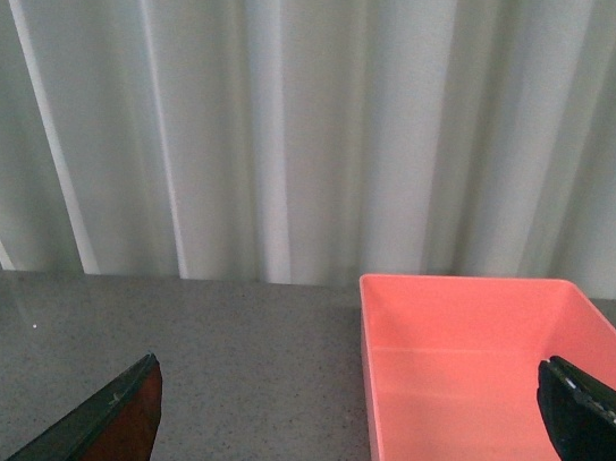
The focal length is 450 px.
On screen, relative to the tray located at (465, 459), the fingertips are higher.
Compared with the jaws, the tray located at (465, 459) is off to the right.
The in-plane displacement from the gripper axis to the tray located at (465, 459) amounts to 14 centimetres right and 29 centimetres down.
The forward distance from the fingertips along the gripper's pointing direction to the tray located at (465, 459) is 20 centimetres.
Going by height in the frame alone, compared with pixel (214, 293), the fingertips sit lower.
